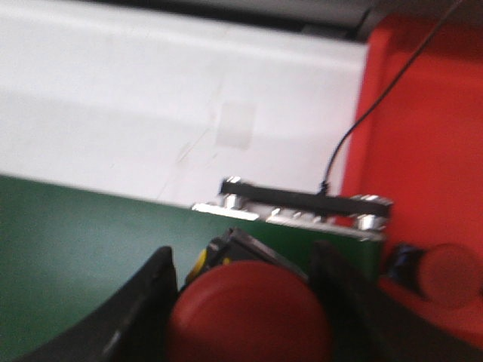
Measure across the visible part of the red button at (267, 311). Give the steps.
True size: about 3.6 cm
Edges: (173, 311), (322, 311)
Size in pixels = 322 - 173 = 149 px
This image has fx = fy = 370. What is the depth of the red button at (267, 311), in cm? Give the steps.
Depth = focal length * true size / size in pixels = 370 * 3.6 / 149 = 8.9 cm
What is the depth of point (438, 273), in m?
0.221
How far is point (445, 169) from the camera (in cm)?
30.5
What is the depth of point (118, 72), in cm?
34.2
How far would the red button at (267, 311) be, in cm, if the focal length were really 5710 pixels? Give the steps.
Depth = focal length * true size / size in pixels = 5710 * 3.6 / 149 = 138.0 cm
